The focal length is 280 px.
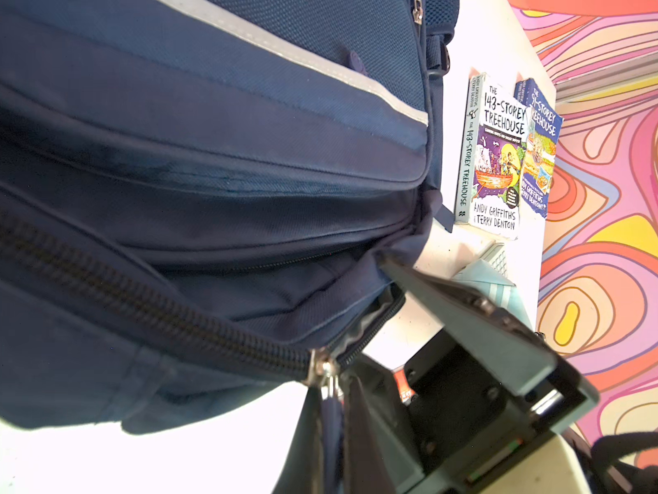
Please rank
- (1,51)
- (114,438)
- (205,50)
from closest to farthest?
(1,51), (205,50), (114,438)

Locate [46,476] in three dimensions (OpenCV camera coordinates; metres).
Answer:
(-0.143, 0.108, 0.134)

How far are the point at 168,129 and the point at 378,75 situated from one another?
0.12 meters

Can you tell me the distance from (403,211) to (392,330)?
163 mm

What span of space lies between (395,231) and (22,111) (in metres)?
0.17

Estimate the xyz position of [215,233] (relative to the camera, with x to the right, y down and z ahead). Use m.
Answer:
(-0.046, -0.005, 0.109)

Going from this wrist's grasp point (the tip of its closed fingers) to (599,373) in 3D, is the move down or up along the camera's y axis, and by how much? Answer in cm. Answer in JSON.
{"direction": "down", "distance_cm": 19.6}

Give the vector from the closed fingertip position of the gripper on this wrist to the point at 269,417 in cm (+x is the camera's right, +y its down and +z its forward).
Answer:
(-4.3, 7.5, 11.9)

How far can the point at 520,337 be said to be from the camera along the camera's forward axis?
126 millimetres

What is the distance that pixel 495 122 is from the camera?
41.0 cm

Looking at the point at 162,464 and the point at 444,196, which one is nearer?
the point at 162,464

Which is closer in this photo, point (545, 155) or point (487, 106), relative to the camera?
point (487, 106)

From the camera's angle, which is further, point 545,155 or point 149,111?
point 545,155

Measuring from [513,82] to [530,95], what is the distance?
0.128 feet

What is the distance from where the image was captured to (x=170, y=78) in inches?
3.24

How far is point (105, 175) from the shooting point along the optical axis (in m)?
0.09

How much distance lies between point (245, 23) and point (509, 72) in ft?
1.85

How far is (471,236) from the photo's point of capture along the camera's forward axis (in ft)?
1.38

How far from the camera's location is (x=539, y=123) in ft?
1.70

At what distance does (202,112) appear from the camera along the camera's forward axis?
89mm

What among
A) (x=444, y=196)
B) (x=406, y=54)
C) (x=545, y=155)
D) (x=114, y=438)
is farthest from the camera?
(x=545, y=155)

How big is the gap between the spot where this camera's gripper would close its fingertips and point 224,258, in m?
0.06

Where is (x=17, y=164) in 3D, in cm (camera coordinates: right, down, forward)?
(-8.7, -2.2, 7.3)

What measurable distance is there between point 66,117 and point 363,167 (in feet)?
0.38

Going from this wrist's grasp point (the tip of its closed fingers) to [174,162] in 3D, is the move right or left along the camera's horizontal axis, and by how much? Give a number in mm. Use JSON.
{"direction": "left", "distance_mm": 48}

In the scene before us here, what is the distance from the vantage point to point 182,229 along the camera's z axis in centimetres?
10.1

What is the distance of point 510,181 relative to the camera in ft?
1.44
